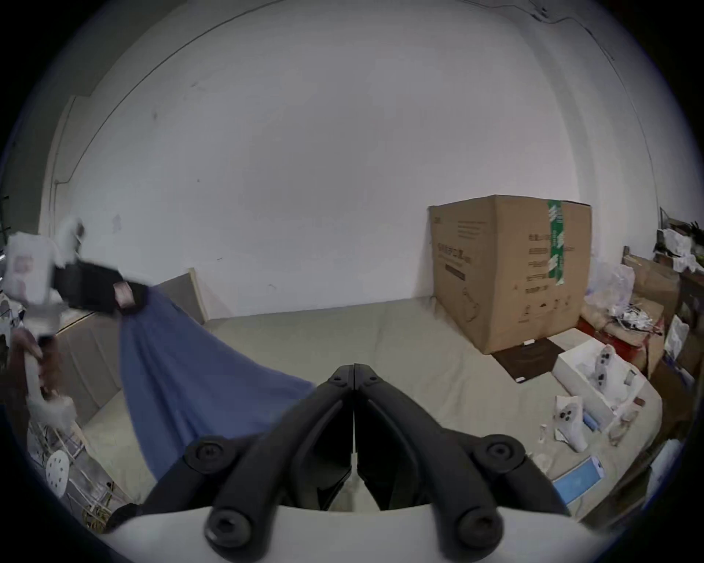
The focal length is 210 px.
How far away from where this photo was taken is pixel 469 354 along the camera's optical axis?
23.12 inches

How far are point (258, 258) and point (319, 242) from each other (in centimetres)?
37.6

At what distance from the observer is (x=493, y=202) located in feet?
1.466

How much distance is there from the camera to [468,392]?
1.435 ft

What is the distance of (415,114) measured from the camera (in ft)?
2.845

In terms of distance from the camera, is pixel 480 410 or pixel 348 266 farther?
pixel 348 266

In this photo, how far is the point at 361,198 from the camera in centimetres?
102.1

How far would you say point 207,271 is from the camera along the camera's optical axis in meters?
1.161

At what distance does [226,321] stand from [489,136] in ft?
6.513

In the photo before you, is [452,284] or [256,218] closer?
[452,284]

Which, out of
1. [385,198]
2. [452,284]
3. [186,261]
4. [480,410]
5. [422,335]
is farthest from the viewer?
[186,261]

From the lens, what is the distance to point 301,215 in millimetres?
1055

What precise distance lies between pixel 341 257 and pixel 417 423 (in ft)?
3.511

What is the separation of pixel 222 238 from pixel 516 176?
1.859m

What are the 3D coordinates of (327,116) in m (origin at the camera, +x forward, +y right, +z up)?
(0.897, -0.135, 0.901)

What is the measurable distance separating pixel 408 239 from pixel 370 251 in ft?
0.695

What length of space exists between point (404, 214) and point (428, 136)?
1.570 ft

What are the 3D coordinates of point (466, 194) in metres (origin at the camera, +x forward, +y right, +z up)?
(0.978, 0.637, 0.487)

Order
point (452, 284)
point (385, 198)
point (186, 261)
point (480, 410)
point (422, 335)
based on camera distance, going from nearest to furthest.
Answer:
point (480, 410) < point (422, 335) < point (452, 284) < point (385, 198) < point (186, 261)

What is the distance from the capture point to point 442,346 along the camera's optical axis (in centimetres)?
65.9

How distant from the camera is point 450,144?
904 millimetres

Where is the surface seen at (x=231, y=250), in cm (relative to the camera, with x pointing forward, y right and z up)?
(111.9, -73.2, 19.3)

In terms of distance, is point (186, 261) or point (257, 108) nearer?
point (257, 108)
